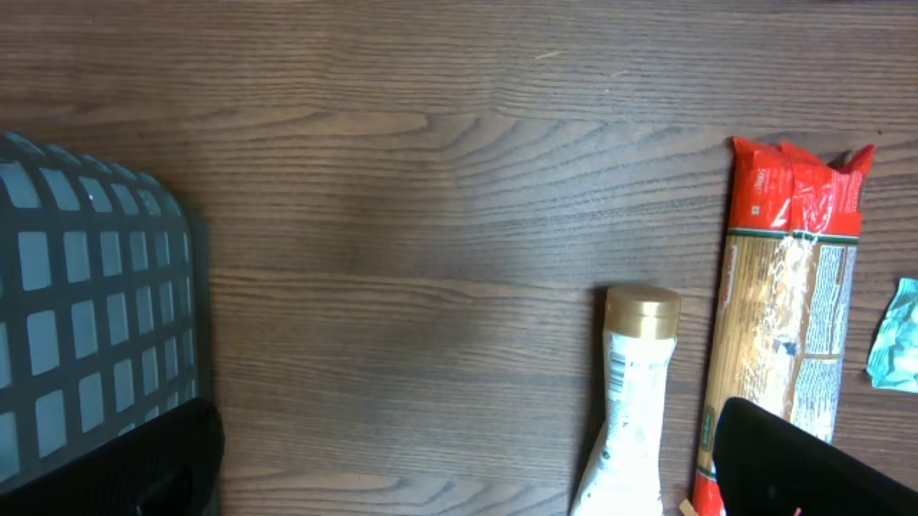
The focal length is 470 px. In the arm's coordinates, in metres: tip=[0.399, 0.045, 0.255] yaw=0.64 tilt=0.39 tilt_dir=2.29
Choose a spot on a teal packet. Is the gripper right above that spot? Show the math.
Teal packet: at (894, 353)
Spot straight below the gripper: (471, 281)
Gap right in the picture ≈ 0.320 m
Gap up in the picture ≈ -0.049 m
Picture right, in the arm's axes = (cos(yaw), sin(yaw)) = (cos(0.64), sin(0.64)) = (0.802, 0.597)
Picture up, in the arm's axes = (-sin(yaw), cos(yaw)) = (-0.597, 0.802)
Move = gap right · picture right + gap up · picture up = 0.320 · (0.802, 0.597) + (-0.049) · (-0.597, 0.802) = (0.286, 0.152) m
Target = tip + move = (0.399, 0.045) + (0.286, 0.152) = (0.685, 0.197) m
Length of the move = √(0.286² + 0.152²) = 0.324 m
Lined up (within 0.02 m)? 0.324 ≥ 0.02, so no
